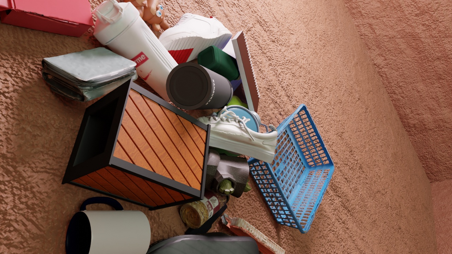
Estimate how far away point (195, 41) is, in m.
0.750
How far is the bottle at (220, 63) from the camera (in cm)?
82.1
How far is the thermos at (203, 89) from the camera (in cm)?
67.3
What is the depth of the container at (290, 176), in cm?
97.5
